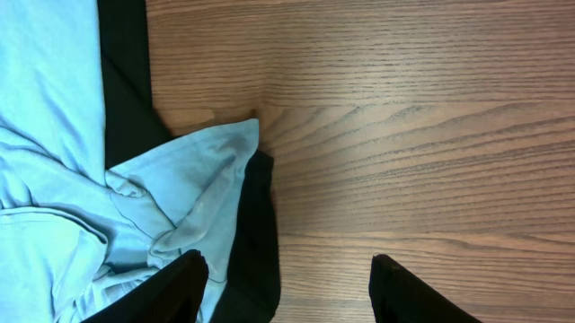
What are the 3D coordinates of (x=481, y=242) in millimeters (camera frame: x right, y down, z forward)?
(181, 76, 272)

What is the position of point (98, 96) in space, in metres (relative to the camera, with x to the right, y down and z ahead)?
(-0.171, -0.059, 0.261)

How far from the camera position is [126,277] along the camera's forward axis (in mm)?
273

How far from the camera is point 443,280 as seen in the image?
282 mm

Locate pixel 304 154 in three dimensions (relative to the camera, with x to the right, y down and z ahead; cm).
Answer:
(1.4, -0.7, 27.2)

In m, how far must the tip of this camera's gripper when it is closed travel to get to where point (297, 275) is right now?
0.216

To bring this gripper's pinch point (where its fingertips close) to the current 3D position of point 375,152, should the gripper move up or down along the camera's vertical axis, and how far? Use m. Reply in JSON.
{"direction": "up", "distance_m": 0.042}

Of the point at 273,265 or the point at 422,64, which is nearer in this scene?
the point at 422,64

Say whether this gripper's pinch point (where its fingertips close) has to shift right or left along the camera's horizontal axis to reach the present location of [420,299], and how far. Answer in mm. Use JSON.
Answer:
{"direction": "right", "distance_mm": 30}

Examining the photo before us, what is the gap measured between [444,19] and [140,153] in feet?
0.949

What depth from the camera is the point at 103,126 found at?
10.37 inches

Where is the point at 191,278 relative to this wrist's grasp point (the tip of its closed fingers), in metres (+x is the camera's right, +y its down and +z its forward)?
(-0.027, 0.000, -0.012)

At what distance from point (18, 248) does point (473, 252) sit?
454 mm

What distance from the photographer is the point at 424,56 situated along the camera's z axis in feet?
0.815

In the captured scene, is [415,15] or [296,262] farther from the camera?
[296,262]

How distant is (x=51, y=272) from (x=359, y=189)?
327 millimetres

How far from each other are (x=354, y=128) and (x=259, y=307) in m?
0.200

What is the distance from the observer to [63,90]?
0.861 ft

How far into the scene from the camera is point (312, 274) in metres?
0.293

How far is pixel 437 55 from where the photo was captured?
0.247m

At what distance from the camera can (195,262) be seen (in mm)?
87

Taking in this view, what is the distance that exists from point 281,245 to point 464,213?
17.5 cm

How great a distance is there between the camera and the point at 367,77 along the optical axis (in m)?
0.256

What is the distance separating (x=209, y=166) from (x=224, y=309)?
149mm
